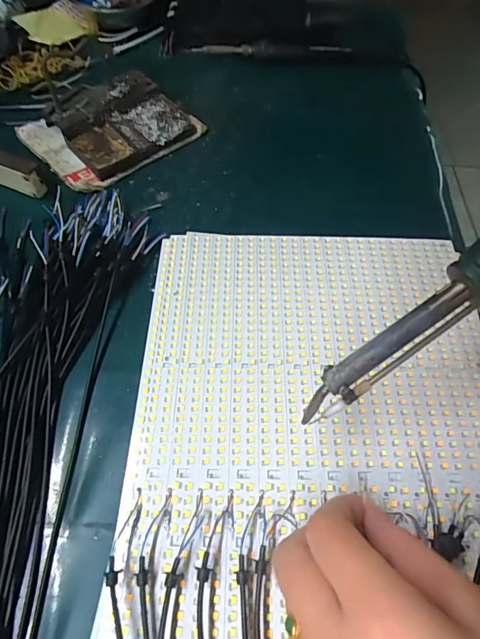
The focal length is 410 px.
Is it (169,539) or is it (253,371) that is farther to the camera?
(253,371)

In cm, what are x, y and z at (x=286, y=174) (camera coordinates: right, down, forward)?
(4.5, -14.0, 39.9)

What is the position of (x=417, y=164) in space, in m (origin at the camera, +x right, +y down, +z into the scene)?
(0.192, -0.168, 0.449)

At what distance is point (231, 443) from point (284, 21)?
46.4cm

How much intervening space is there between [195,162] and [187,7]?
0.655ft

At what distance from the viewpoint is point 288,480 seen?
247mm

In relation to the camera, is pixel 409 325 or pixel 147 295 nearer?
pixel 409 325

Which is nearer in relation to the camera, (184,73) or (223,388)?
(223,388)

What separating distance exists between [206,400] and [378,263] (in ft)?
0.577

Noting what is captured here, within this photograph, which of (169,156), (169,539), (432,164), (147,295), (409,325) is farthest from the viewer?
(432,164)

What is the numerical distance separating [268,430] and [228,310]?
0.094 meters

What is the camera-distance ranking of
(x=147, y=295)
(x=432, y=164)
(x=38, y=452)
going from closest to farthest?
(x=38, y=452), (x=147, y=295), (x=432, y=164)

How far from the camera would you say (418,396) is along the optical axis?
10.82 inches

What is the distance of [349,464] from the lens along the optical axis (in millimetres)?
252

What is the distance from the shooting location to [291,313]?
0.307 m

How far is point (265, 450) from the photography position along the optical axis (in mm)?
255

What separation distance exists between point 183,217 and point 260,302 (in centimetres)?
11.3

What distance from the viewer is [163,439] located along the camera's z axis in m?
0.260

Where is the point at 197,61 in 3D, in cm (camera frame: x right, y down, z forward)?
(-4.9, -29.5, 47.4)

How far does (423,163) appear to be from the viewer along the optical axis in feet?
1.474

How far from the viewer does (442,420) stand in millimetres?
267

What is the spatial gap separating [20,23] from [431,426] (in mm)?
574

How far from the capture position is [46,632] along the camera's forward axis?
0.214 meters
